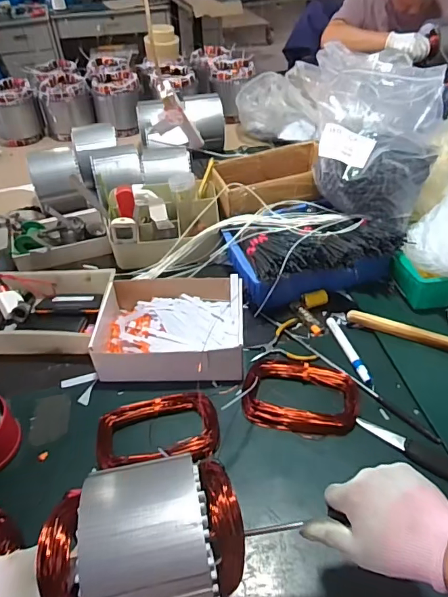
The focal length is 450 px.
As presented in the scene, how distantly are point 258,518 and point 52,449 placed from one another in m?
0.317

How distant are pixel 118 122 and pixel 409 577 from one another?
1.466m

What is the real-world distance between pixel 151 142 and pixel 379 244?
647 mm

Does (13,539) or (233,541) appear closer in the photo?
(233,541)

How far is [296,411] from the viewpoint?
0.686 meters

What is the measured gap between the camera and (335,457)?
61.5cm

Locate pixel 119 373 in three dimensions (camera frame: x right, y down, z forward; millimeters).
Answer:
(-172, 123, 733)

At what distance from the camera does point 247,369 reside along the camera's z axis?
75.5 cm

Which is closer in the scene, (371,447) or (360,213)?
(371,447)

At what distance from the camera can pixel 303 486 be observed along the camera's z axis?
1.983ft

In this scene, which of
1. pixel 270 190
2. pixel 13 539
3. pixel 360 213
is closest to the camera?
pixel 13 539

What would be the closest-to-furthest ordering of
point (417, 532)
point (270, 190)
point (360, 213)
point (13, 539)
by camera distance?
point (417, 532) → point (13, 539) → point (360, 213) → point (270, 190)

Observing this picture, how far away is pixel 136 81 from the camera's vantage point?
142.8 centimetres

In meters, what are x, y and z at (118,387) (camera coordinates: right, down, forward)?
(-0.177, 0.149, 0.744)

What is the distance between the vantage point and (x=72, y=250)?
102.0 cm

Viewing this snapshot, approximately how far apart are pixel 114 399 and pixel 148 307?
180 mm

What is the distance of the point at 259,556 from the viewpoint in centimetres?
54.7

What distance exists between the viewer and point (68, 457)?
2.128ft

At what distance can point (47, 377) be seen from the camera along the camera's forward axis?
779 millimetres

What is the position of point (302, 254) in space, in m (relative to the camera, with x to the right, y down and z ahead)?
(0.139, -0.077, 0.785)

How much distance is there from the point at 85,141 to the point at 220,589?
1069 mm

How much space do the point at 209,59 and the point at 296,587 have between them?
5.183 feet
